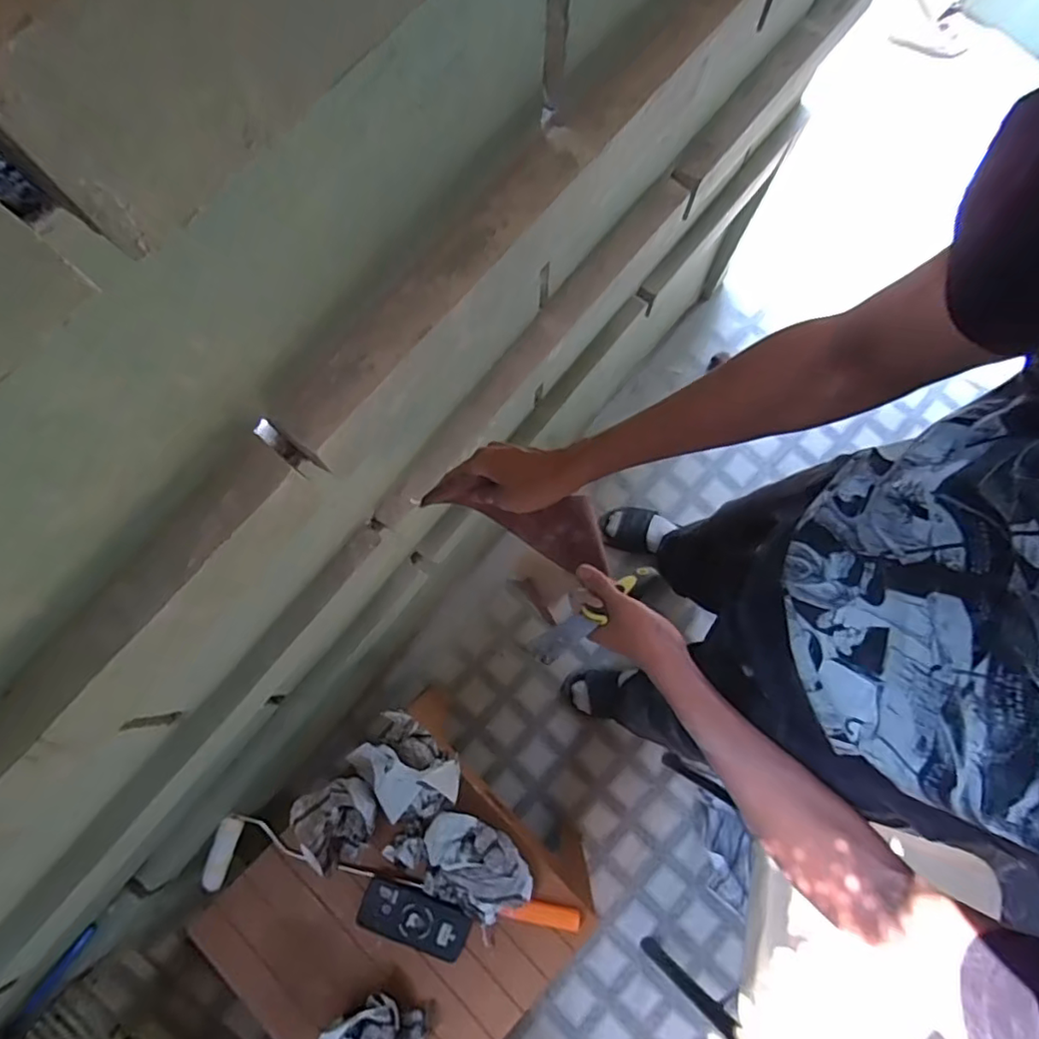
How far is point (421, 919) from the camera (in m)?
0.927
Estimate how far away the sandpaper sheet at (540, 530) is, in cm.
64.2
